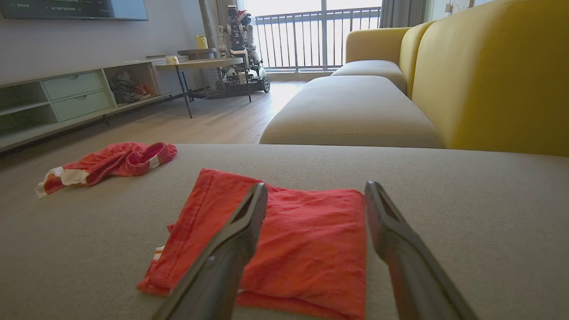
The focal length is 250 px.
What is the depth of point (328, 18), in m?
3.721
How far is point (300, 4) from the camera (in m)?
3.744
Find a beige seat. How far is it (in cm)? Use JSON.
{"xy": [352, 110], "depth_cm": 86.1}
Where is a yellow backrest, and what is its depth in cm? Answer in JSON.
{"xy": [522, 57], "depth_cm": 52.2}
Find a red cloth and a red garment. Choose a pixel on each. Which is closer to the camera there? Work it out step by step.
Red cloth: pixel (303, 277), depth ≈ 21.0 cm
Red garment: pixel (126, 159), depth ≈ 45.2 cm
Comparison: 21.0 < 45.2
Closer to the camera: red cloth
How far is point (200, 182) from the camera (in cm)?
30.9
